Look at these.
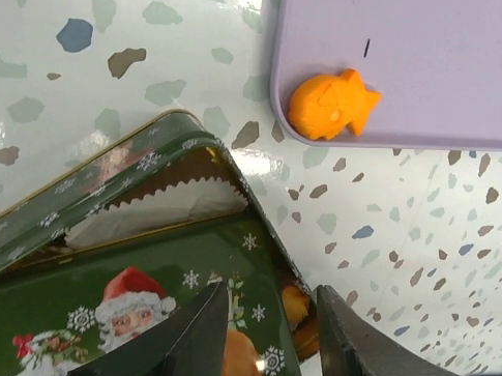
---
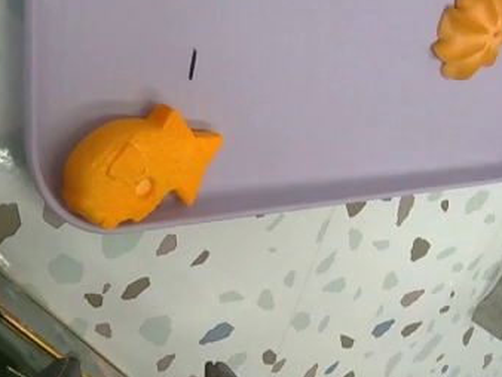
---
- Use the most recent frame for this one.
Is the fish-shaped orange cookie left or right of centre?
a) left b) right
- a) left
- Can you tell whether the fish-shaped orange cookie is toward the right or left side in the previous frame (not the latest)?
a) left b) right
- b) right
